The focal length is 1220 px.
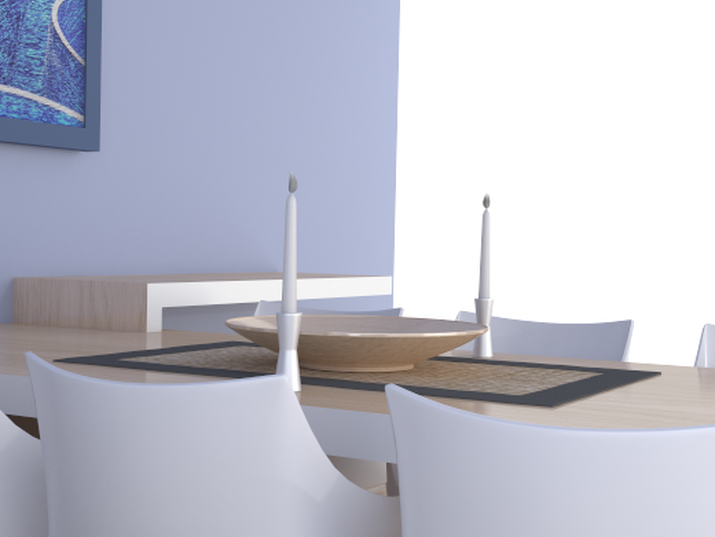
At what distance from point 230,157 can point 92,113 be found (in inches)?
30.3

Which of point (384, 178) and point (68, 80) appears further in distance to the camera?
point (384, 178)

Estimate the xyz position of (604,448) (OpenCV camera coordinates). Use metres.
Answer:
(0.25, 0.18, 1.23)

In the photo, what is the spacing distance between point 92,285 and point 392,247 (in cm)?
218

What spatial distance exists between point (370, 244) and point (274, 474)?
11.4ft

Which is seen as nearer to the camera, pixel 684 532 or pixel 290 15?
pixel 684 532

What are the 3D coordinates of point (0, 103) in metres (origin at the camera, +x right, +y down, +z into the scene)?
(-0.91, -0.42, 3.10)

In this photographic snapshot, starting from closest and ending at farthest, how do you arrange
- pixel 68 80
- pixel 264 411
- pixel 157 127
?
pixel 264 411 < pixel 68 80 < pixel 157 127

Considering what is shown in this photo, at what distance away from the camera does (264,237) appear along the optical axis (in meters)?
4.29

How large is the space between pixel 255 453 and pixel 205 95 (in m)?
2.62

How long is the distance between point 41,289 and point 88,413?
1699mm

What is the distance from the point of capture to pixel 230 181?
4100 millimetres

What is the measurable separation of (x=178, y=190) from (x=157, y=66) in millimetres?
392

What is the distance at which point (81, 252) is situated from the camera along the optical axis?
3477 millimetres

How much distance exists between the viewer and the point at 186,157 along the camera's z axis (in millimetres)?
3887

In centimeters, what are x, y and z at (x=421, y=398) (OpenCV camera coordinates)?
(7, 15, 137)

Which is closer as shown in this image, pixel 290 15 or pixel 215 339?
pixel 215 339

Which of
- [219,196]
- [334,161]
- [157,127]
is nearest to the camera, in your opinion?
[157,127]

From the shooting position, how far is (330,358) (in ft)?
7.03

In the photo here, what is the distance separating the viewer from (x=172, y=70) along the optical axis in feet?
12.5

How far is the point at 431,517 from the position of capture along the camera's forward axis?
138 cm

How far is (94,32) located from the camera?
3.39 metres

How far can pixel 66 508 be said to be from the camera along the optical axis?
1.66 m
